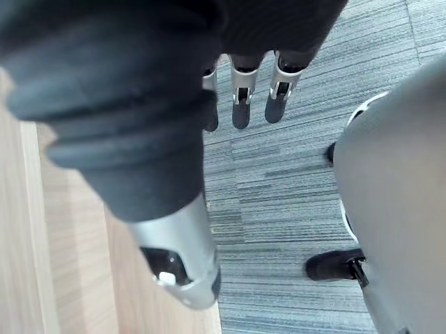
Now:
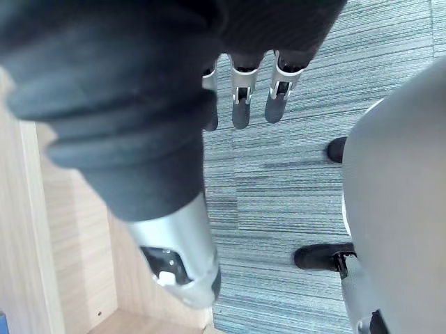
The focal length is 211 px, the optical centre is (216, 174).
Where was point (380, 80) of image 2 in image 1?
[371, 83]
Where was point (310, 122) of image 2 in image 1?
[307, 128]
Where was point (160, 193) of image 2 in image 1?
on the gripper
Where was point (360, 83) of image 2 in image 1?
[352, 87]
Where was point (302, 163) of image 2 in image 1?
[304, 168]
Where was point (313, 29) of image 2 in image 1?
on the gripper
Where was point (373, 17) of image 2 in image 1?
[356, 28]
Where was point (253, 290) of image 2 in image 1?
[265, 309]
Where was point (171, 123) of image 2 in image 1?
on the gripper
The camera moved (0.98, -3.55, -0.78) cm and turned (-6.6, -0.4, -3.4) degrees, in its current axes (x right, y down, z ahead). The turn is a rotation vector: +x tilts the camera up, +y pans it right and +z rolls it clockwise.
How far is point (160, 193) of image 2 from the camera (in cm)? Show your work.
In image 1: it moves with the camera, so can't triangulate
Depth by eye ≈ 5.6 cm
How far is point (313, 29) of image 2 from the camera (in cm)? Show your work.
In image 1: it moves with the camera, so can't triangulate
Depth by eye ≈ 6.6 cm
